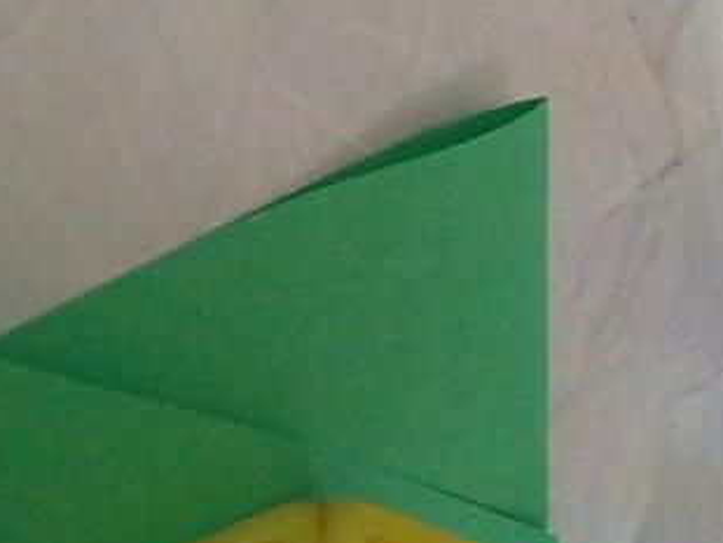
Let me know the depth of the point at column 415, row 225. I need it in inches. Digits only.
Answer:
3.7
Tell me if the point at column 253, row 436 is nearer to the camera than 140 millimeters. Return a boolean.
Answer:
True
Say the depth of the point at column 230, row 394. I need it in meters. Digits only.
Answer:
0.081
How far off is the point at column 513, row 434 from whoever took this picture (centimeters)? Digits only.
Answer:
11.5
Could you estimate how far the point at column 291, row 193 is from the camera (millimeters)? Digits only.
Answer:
83
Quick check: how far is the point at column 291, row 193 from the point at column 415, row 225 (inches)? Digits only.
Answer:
0.6
